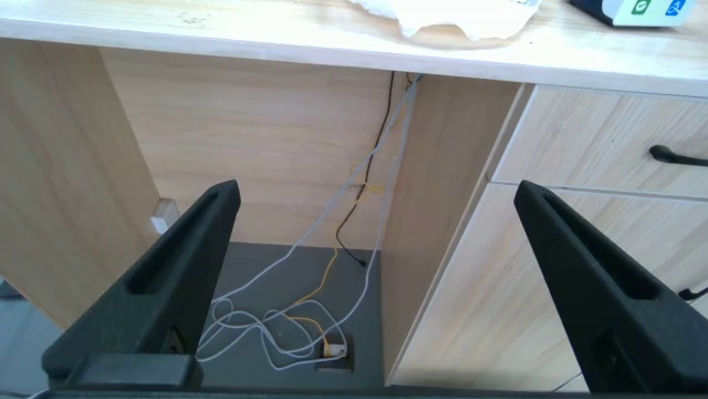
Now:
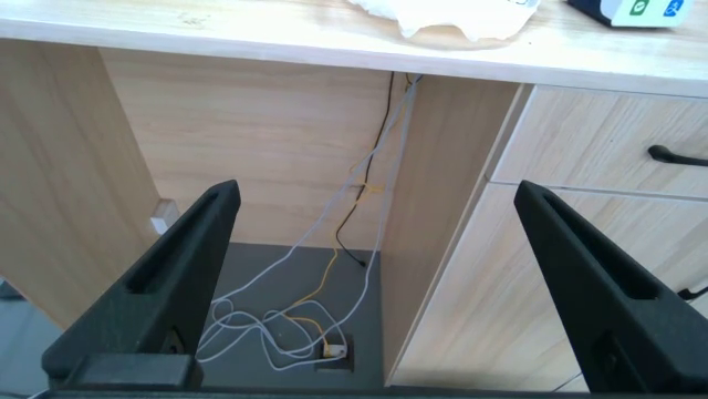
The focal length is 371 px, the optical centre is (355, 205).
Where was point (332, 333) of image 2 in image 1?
[332, 332]
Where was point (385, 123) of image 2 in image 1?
[385, 123]
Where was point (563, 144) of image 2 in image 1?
[564, 144]
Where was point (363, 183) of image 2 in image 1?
[363, 182]
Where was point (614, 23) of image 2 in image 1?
[616, 23]
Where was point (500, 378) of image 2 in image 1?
[500, 378]
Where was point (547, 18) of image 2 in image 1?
[548, 17]
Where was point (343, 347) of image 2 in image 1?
[343, 346]
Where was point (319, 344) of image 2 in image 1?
[319, 343]
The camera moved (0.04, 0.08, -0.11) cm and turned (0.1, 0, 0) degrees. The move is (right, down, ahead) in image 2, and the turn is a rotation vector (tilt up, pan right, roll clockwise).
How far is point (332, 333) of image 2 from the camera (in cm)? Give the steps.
In image 1: (332, 332)
Lens distortion: small
Without the rotation = (332, 332) rotated by (-0.1, 0, 0) degrees = (332, 333)
Shift in x = 332 − 332 = 0 px, too small to triangulate
Depth by eye ≈ 117.9 cm
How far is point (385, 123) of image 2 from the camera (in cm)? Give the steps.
In image 1: (385, 123)
Lens distortion: small
Without the rotation = (385, 123) rotated by (-0.1, 0, 0) degrees = (385, 124)
Shift in y = 124 − 123 = 1 px, too small to triangulate
Depth by eye ≈ 97.4 cm
